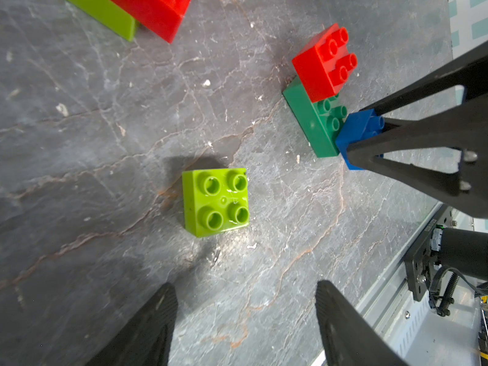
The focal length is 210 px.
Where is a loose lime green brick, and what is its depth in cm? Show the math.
Location: (216, 201)
Edge pixels: (214, 169), (217, 233)
Apparent size = √((217 − 214)² + (233 − 169)²) = 64 px
Actual size ≈ 3.1 cm
Distance from the camera = focal length × actual size ÷ apparent size = 210 × 3.1 ÷ 64 = 10.2 cm
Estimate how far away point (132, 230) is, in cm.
10.2
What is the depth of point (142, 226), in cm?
10.5
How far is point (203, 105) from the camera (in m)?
0.124
